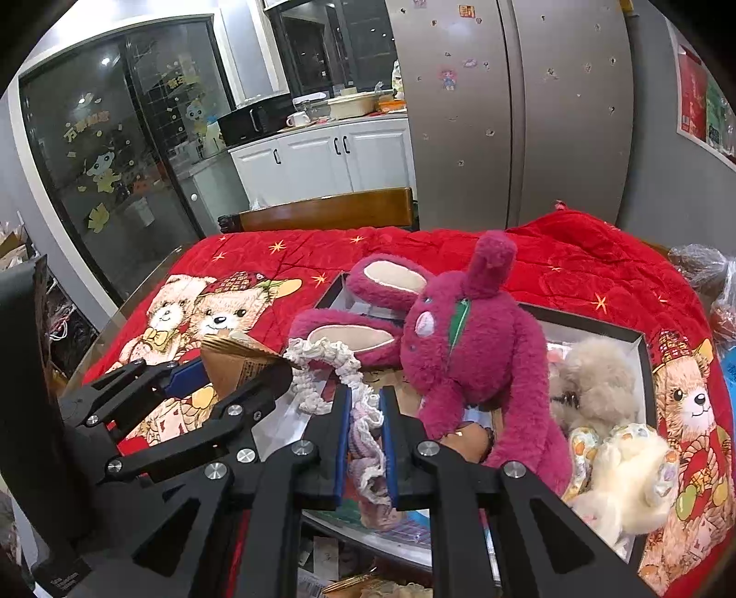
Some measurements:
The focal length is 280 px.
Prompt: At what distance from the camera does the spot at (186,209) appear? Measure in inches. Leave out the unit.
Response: 59.1

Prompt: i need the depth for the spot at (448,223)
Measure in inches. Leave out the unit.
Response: 44.4

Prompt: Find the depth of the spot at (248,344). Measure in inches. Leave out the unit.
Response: 5.1

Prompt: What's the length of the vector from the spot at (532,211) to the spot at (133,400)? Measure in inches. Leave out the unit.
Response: 48.4

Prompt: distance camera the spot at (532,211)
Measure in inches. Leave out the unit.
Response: 36.2

